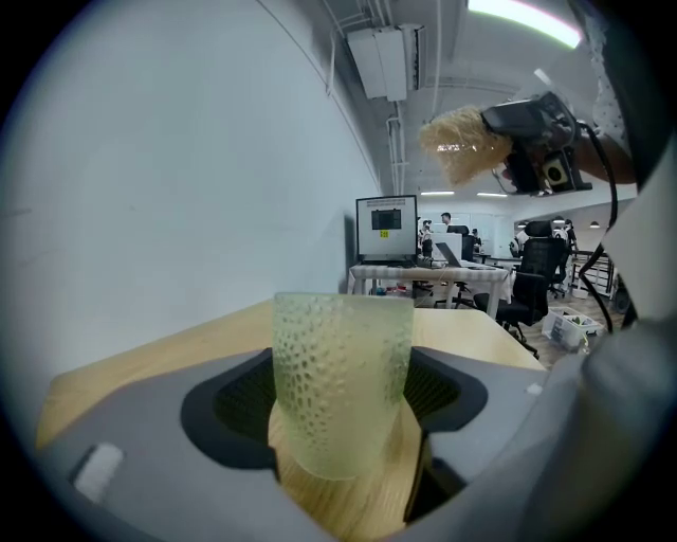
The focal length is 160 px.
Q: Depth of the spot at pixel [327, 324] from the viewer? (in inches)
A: around 3.1 in
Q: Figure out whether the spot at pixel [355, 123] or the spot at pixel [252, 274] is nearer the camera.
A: the spot at pixel [252, 274]
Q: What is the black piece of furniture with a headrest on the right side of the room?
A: An office chair.
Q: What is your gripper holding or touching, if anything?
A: The gripper's jaws are around a translucent, pale green cup with a bumpy surface.
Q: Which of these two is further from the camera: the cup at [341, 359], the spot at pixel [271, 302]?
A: the spot at pixel [271, 302]
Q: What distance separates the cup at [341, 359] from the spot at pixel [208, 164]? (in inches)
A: around 18.7 in
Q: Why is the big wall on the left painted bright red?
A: The wall on the left isn't red; it is a plain whitish-grey.
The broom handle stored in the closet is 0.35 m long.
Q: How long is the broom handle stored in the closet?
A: The broom handle is 0.35 m long.
